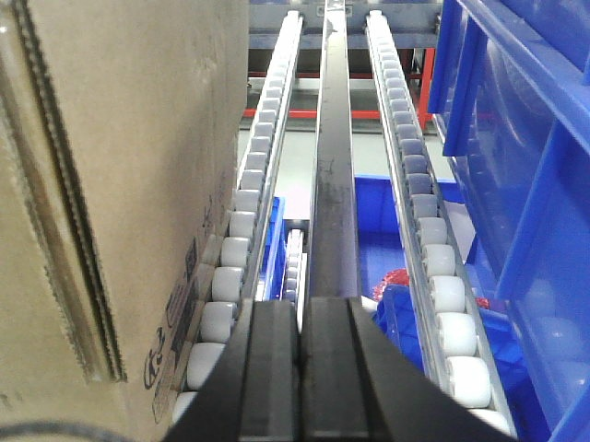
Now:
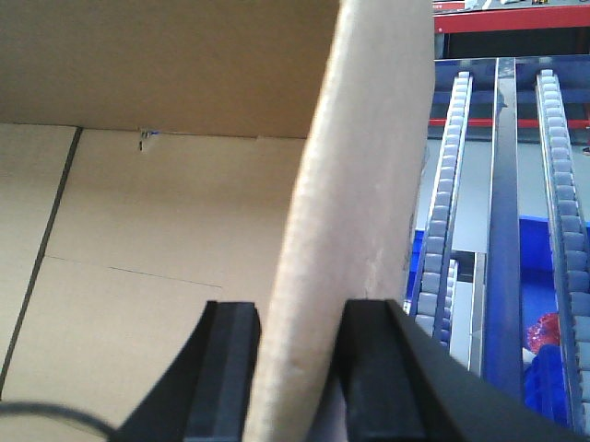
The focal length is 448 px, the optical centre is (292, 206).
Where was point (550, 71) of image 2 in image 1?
[379, 12]
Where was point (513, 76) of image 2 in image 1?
[342, 10]
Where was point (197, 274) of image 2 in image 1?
out of view
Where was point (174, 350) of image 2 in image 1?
out of view
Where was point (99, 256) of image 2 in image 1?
out of view
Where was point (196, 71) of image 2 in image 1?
out of view
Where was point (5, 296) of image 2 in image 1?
out of view
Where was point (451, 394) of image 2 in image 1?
on the gripper
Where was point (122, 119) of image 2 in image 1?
out of view
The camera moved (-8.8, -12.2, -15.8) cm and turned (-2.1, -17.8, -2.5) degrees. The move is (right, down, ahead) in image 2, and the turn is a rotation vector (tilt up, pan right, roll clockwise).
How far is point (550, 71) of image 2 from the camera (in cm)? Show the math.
Match in image 1: (379, 12)
Lens distortion: small
Without the rotation = (379, 12) rotated by (2.1, 17.8, 2.5) degrees = (552, -26)
Parallax in y = -26 - 71 = -97 px
Pixels from centre = -26 - 206 = -232 px
Depth = (focal length × move down - pixels from centre × move ahead) / parallax = (448 × (-12.2) - (-232) × (-15.8)) / (-97) = (-5465.6 - 3665.6) / (-97) = -9131.2 / (-97) = 94.1 cm
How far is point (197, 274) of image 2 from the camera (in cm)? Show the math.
Match in image 1: out of view, so can't triangulate
Estimated depth ≈ 34.6 cm
